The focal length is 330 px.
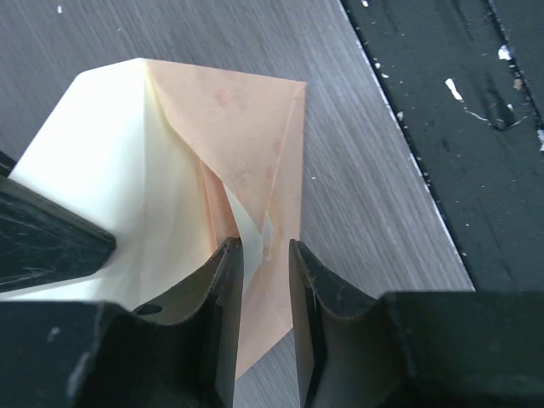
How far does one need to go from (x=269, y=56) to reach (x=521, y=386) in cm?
20.5

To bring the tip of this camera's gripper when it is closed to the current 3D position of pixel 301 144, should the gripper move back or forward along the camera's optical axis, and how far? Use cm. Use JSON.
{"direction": "forward", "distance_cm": 5.5}

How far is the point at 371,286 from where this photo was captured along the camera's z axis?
8.36 inches

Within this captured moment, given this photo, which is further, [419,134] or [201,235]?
[419,134]

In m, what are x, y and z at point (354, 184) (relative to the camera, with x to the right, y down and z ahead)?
(0.049, -0.013, 0.203)

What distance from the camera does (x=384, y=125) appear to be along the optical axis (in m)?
0.192

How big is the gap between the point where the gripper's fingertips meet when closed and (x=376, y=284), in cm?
9.8

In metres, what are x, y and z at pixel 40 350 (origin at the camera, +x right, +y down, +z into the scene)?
(-0.022, 0.014, 0.031)

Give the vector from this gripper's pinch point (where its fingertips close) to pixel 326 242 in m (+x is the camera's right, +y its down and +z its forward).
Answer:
(0.038, 0.006, 0.066)

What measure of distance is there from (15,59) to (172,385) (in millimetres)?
310

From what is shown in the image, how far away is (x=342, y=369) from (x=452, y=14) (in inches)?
7.48

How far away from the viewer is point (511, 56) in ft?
0.549

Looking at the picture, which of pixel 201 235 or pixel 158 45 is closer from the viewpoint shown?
pixel 201 235

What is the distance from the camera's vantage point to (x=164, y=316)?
40 millimetres

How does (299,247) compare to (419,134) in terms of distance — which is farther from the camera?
(419,134)

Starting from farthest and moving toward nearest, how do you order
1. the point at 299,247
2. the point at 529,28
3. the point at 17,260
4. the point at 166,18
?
the point at 166,18 > the point at 529,28 > the point at 299,247 > the point at 17,260

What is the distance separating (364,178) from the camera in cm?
20.1

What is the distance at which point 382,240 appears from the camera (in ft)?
0.672

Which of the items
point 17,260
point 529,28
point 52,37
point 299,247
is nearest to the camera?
point 17,260

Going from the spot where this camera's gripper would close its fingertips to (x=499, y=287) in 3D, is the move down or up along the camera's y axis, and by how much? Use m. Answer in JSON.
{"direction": "down", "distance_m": 0.029}

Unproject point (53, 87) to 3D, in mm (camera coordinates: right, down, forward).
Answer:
(-167, -90, 252)

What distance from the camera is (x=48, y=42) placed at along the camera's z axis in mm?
246

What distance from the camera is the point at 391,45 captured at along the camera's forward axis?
183 mm

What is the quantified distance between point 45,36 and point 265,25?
0.564 feet

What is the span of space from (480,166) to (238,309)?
5.97 inches

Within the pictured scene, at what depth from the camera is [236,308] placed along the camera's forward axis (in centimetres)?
11.8

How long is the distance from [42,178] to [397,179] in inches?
6.78
